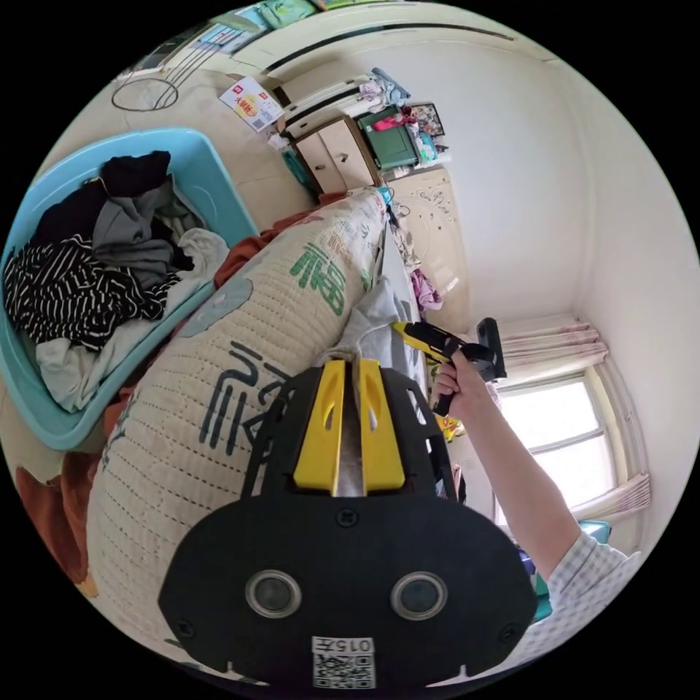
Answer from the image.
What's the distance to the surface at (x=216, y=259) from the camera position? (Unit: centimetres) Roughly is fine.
roughly 39 cm

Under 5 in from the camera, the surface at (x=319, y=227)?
no

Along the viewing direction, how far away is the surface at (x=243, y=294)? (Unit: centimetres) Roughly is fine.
roughly 17 cm

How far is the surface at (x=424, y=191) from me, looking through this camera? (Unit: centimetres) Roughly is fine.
roughly 140 cm

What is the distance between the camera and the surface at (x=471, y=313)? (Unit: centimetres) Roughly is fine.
roughly 237 cm

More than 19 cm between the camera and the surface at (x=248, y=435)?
no

